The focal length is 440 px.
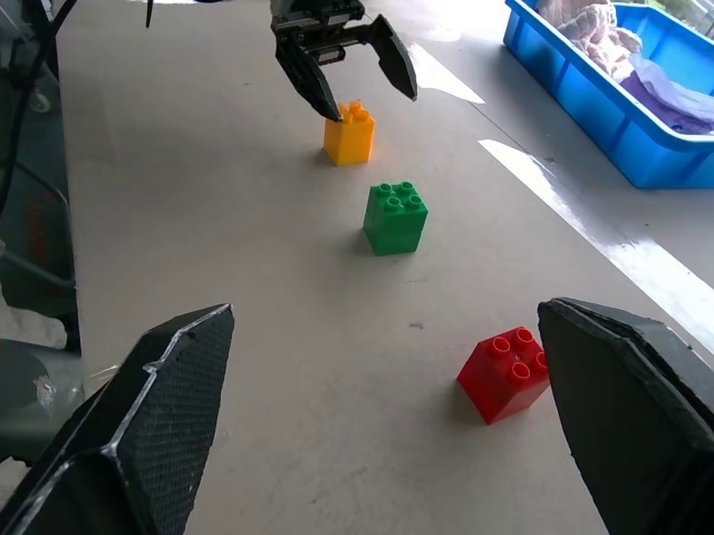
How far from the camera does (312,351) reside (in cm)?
24.3

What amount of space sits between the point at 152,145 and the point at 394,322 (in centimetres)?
24.4

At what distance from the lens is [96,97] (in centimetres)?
38.8

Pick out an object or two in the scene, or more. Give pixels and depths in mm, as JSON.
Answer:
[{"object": "green cube", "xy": [395, 217], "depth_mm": 278}]

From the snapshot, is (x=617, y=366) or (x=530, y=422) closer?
(x=617, y=366)

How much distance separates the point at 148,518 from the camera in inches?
2.48

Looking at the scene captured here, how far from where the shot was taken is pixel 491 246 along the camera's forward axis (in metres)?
0.319

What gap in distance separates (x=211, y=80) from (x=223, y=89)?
21 mm

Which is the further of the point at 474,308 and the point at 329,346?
the point at 474,308

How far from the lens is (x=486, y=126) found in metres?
0.434

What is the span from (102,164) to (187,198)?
78 millimetres

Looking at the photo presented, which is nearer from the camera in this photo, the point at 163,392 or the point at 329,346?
the point at 163,392

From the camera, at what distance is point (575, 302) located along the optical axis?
3.59 inches

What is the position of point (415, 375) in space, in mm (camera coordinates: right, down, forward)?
(35, 58, 240)

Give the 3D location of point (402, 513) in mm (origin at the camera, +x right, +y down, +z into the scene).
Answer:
(22, 107, 191)

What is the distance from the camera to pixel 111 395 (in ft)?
0.211

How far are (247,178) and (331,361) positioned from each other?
0.556 feet

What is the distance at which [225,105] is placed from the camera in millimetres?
405
